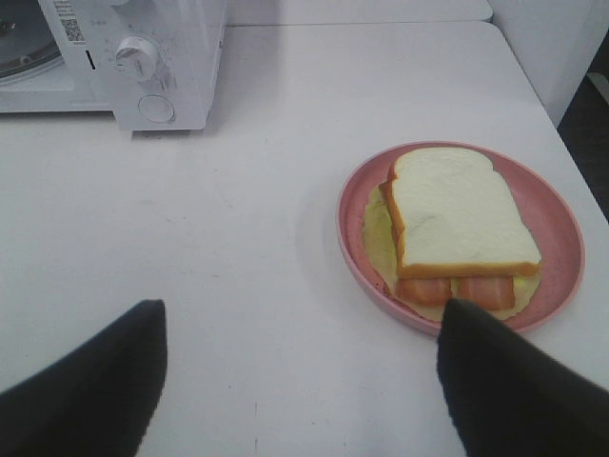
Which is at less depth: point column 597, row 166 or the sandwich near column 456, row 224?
The sandwich near column 456, row 224.
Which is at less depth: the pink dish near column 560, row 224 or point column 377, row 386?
Point column 377, row 386.
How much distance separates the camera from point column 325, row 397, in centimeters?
Approx. 35.3 cm.
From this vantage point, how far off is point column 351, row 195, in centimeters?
Approx. 44.9 cm.
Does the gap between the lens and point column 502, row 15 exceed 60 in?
No.
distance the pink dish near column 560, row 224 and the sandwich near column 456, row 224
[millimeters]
Approx. 108 mm.
